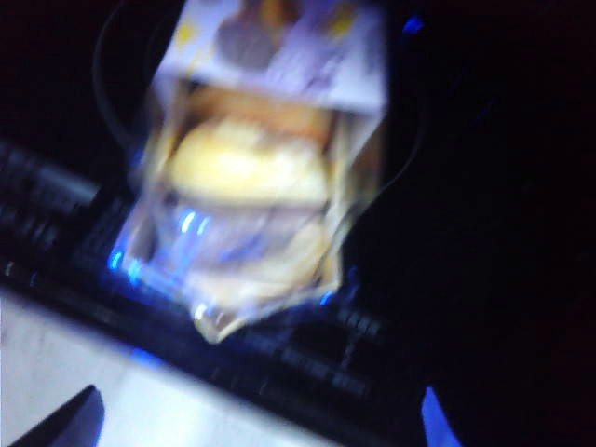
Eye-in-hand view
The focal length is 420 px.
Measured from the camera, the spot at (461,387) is 0.163 m away.
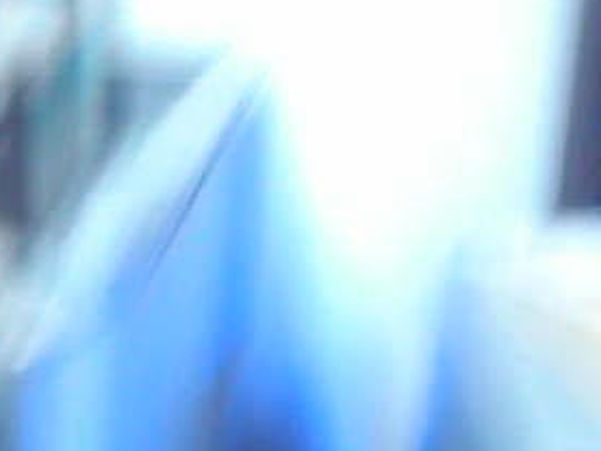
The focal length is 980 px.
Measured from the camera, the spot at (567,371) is 0.462 m away.
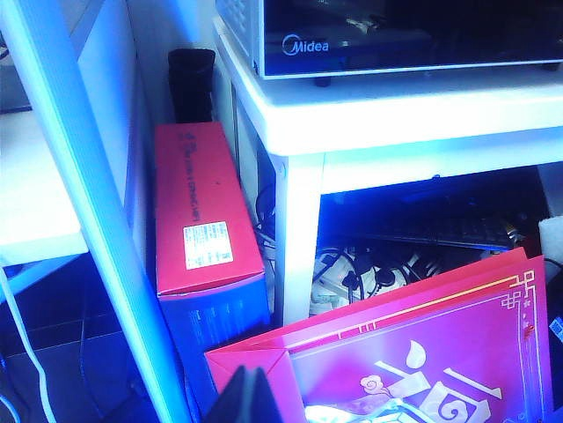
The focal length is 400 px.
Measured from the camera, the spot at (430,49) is 0.406 m away.
